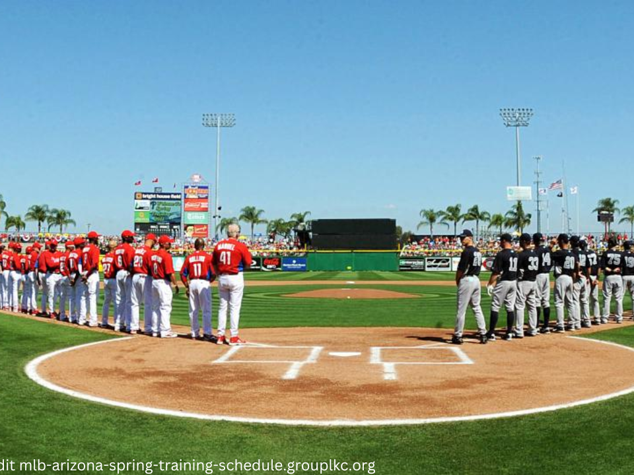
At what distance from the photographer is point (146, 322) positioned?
41.2 ft

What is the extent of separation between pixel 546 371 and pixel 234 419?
185 inches

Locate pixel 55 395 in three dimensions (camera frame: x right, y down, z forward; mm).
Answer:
(-2827, 1709, 6632)

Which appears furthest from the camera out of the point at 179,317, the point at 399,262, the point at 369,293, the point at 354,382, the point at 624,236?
the point at 624,236

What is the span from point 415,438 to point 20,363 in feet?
20.2

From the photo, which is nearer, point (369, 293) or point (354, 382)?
point (354, 382)

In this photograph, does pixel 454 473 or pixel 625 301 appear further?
pixel 625 301

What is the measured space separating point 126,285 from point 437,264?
4320 cm

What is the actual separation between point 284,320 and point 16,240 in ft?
196

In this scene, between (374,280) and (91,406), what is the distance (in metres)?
32.2

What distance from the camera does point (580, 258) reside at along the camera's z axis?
13416mm

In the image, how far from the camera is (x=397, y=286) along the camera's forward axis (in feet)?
103

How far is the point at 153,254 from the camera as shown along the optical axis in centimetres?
1202

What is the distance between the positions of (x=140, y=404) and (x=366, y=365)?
3.54 meters

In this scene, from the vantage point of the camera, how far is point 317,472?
4289mm

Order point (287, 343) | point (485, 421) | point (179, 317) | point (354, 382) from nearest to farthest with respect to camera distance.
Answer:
point (485, 421)
point (354, 382)
point (287, 343)
point (179, 317)

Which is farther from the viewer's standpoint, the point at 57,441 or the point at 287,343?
the point at 287,343

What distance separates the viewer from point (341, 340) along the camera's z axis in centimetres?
1159

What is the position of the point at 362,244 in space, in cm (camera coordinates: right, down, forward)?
(412, 63, 5459)

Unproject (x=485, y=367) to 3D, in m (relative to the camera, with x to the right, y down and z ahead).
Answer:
(2.39, 1.85, 8.58)

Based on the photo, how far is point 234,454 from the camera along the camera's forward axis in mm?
4668

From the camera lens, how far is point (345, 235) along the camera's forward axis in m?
54.8

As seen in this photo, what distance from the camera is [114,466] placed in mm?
4358
